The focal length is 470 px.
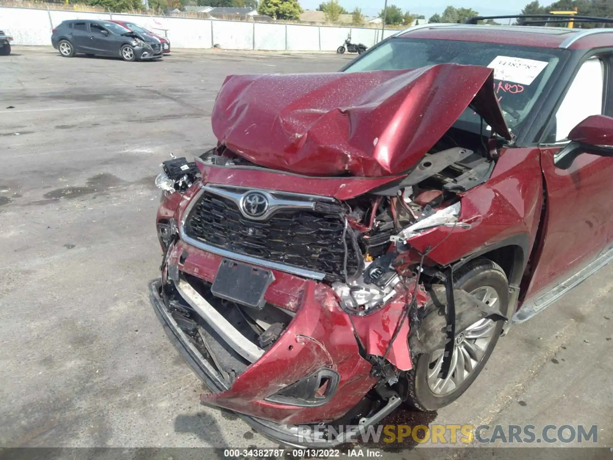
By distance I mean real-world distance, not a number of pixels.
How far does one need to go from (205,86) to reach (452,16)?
37126 mm

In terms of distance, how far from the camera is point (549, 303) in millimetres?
3199

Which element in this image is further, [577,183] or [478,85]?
[577,183]

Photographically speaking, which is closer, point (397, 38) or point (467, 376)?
point (467, 376)

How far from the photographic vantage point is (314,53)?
34969 millimetres

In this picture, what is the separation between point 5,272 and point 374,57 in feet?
12.1

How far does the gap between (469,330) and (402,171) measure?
1072 millimetres

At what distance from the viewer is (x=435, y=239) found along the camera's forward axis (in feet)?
7.14

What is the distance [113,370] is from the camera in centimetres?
303

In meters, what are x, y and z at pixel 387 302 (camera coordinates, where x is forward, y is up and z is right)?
(2.11, -0.32, 0.36)

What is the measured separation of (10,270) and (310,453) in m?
3.14

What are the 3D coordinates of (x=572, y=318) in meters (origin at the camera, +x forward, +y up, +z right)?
(3.79, -0.71, 2.13)

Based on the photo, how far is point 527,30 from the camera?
11.5 feet

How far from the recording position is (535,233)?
2773mm

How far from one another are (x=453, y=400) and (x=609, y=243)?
2.16m

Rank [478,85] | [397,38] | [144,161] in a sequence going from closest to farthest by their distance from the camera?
[478,85] → [397,38] → [144,161]

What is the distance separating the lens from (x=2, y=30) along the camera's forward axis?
68.3ft

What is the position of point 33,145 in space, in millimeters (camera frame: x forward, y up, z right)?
(7586, 1354, -4383)

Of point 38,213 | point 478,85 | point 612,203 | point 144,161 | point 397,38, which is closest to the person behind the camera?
point 478,85

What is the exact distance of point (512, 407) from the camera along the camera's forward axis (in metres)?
2.88

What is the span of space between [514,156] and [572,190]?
598 millimetres

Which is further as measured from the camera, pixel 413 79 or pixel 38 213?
pixel 38 213

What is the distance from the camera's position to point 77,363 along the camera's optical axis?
3068 mm
